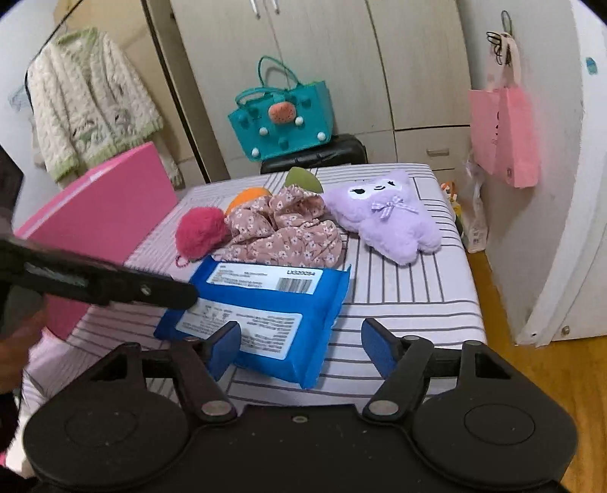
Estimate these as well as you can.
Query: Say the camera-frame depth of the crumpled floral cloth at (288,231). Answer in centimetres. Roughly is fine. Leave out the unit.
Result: 21
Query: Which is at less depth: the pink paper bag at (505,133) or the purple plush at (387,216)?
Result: purple plush
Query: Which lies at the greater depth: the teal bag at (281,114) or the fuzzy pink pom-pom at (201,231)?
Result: teal bag
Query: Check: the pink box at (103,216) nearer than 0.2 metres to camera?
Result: No
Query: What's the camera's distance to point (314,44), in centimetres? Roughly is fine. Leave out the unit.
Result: 76
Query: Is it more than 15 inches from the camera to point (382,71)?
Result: Yes
